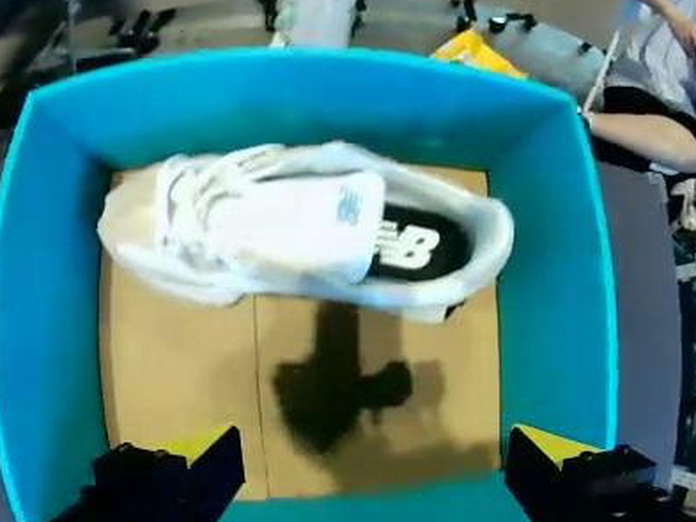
What depth does the camera see the spot at pixel (365, 161) at?
(a) 21 cm
(b) 207 cm
(c) 45 cm
(d) 97 cm
Answer: (a)
How far into the scene is the spot at pixel (399, 501), counting from the camera?
(a) 5 cm
(b) 15 cm
(c) 25 cm
(d) 9 cm
Answer: (c)
So is the spot at pixel (585, 430) further from the camera than 11 cm, would you say?
(a) No
(b) Yes
Answer: (b)
Quick check: how far is the spot at pixel (521, 9) from the spot at pixel (399, 501)?
(a) 619 cm
(b) 1118 cm
(c) 190 cm
(d) 343 cm
Answer: (c)
please estimate depth for the spot at pixel (289, 423)
(a) 3 cm
(b) 13 cm
(c) 27 cm
(d) 6 cm
Answer: (c)
